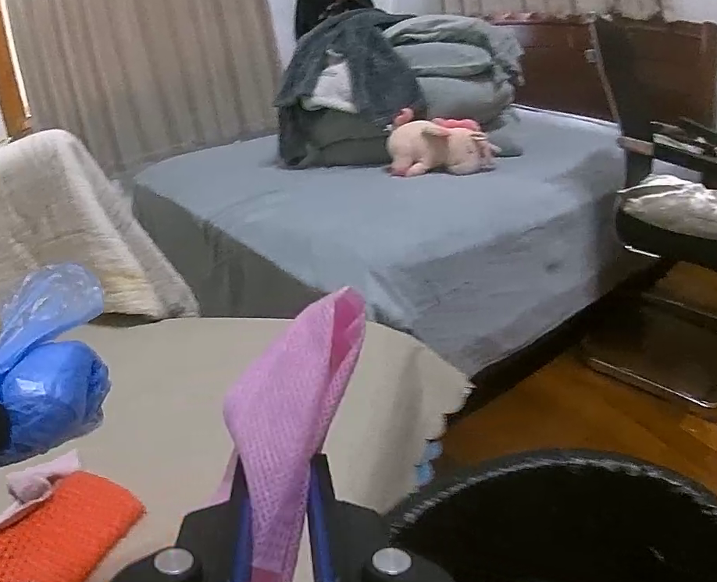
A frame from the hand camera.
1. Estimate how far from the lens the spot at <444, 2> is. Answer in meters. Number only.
2.61
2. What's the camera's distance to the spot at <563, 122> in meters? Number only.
2.01
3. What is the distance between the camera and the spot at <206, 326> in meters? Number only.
0.60
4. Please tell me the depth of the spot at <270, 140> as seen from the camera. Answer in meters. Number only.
2.17
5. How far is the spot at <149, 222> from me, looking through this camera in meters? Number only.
1.86
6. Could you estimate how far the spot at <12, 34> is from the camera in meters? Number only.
1.72
